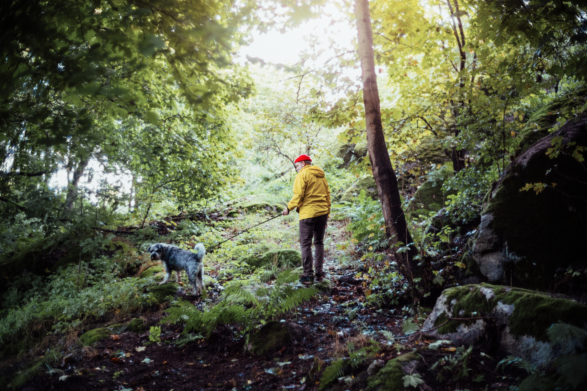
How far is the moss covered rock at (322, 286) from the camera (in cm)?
537.1
